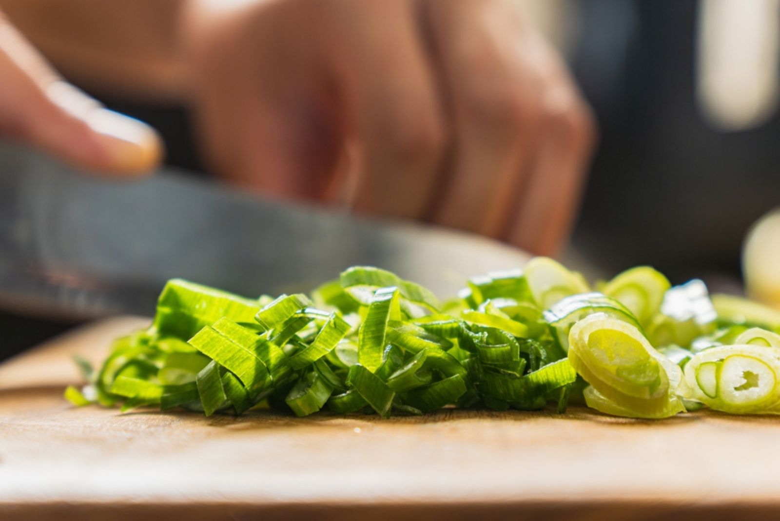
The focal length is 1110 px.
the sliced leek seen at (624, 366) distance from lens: 19.4 cm
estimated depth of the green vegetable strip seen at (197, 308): 21.0 cm
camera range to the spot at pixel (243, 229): 30.7 cm
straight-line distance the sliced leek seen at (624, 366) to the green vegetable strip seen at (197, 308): 8.0 cm
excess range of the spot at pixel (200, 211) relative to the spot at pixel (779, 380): 11.2 cm
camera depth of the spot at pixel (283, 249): 30.8 cm
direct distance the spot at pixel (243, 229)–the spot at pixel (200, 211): 1.3 cm
